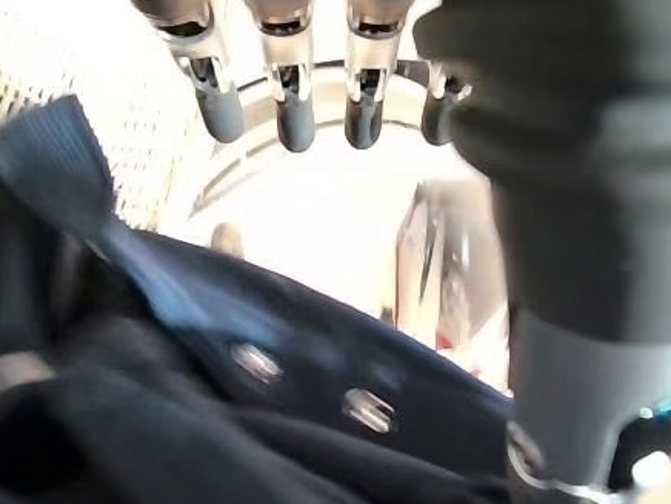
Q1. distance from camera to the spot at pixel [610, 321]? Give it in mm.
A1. 66 mm

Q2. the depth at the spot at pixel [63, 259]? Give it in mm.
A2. 173 mm

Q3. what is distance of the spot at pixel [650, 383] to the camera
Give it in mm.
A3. 69 mm

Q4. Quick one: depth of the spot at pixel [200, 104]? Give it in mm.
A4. 150 mm

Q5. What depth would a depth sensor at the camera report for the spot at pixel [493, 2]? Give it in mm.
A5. 55 mm

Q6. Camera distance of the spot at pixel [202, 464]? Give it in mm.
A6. 109 mm

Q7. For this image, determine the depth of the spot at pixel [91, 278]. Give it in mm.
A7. 173 mm

